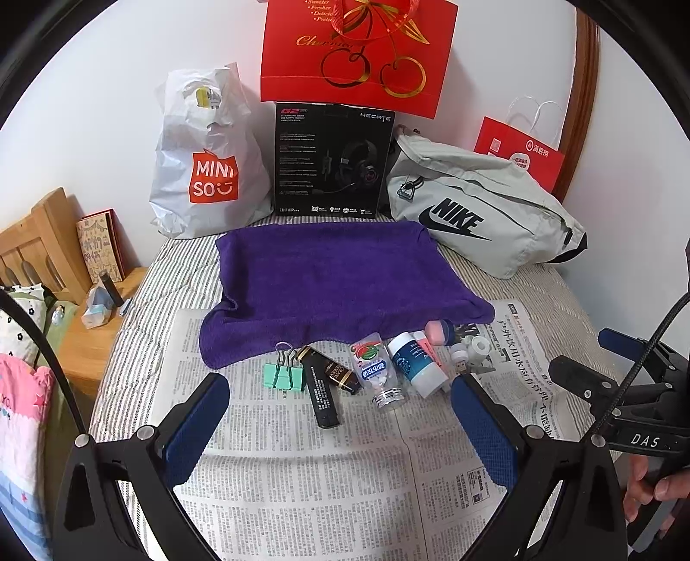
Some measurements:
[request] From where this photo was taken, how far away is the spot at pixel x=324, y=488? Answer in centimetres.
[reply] 19.2
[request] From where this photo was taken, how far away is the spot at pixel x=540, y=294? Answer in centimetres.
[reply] 43.4
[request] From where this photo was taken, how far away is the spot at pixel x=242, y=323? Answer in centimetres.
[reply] 27.9
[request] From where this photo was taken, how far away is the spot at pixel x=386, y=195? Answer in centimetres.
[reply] 54.2
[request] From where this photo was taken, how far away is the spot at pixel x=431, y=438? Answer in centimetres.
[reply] 23.6
